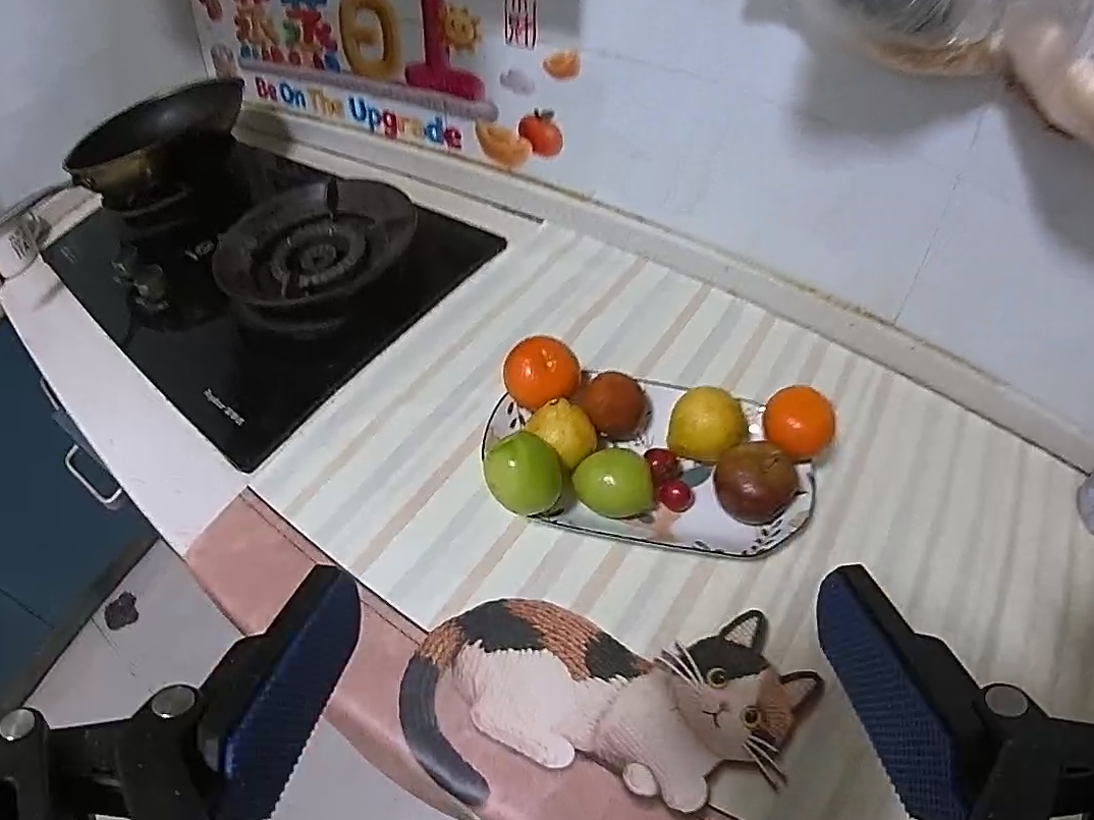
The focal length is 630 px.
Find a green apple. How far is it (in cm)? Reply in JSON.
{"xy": [521, 468], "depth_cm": 43.5}
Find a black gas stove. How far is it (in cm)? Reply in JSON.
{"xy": [250, 293], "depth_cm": 60.1}
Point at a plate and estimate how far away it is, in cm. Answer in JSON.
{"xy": [702, 528], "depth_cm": 48.5}
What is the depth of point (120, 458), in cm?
50.0
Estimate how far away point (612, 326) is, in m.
0.64
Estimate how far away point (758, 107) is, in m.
0.52
